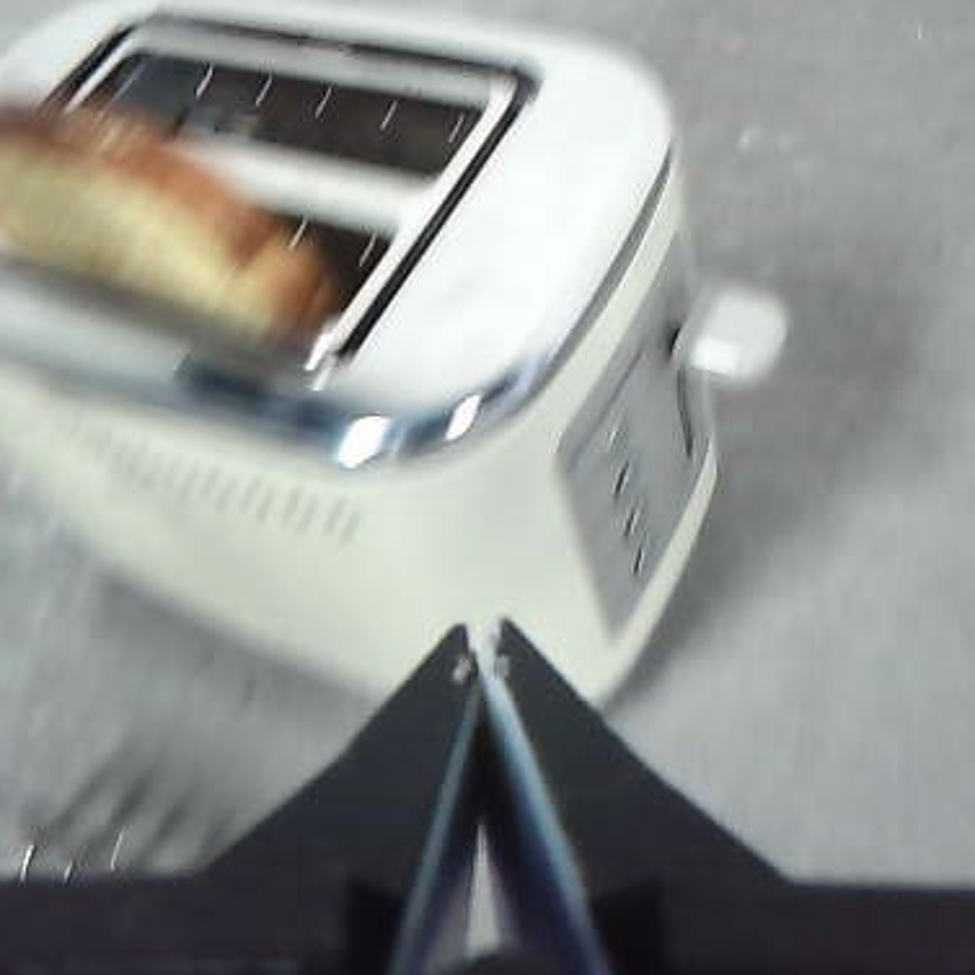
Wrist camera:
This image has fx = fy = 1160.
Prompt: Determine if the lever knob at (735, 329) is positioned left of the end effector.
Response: no

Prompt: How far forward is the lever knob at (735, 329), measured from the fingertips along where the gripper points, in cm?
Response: 20.3

